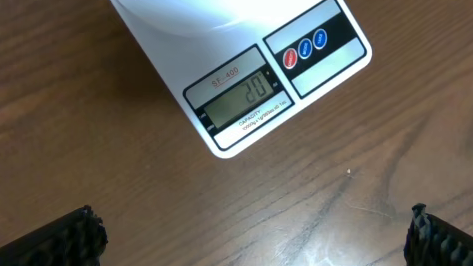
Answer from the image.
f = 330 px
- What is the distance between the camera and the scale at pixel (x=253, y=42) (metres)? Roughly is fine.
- around 0.25 m
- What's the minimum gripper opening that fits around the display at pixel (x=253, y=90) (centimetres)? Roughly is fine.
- around 2 cm
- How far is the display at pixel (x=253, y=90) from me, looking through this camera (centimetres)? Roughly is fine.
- around 25 cm
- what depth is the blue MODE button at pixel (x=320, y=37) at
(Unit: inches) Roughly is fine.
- around 10 in
